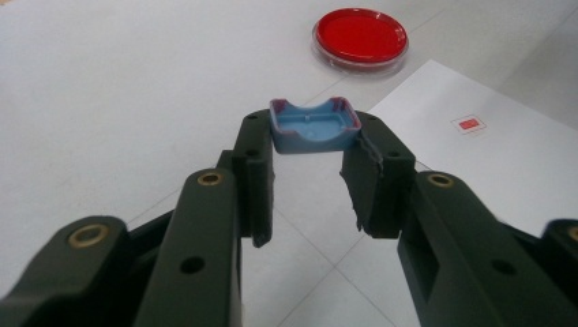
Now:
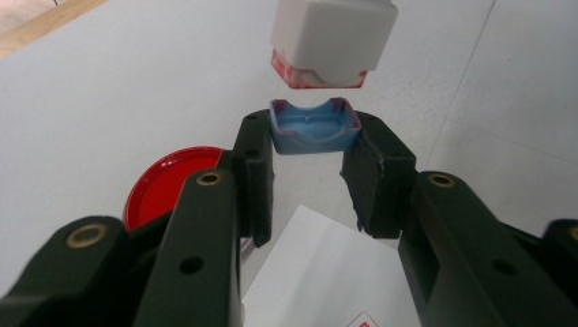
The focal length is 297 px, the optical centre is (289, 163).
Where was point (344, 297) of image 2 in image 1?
[460, 106]
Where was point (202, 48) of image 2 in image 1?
out of view
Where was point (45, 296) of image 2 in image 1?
on the gripper
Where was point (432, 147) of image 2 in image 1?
[534, 51]
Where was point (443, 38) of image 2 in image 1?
out of view
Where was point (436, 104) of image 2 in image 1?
[541, 29]
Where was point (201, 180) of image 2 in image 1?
on the gripper
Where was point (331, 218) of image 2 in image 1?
[453, 70]
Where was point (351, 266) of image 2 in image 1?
[465, 94]
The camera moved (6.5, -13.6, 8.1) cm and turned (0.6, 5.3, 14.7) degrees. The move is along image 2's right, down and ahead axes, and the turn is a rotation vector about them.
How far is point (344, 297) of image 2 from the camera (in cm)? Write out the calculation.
Match in image 1: (460, 106)
Lens distortion: small
Corrected for the turn = (460, 106) rotated by (-0.6, -5.3, -14.7) degrees = (407, 75)
Shift in y = 75 - 297 = -222 px
Pixels from centre = 75 - 163 = -88 px
Depth = (focal length · move down - pixels from centre · move ahead) / shift = (297 · (-13.6) - (-88) · 8.1) / (-222) = (-4039.2 - (-712.8)) / (-222) = -3326.4 / (-222) = 15.0 cm
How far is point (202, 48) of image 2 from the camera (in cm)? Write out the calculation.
Match in image 1: out of view, so can't triangulate
Depth ≈ 28.0 cm
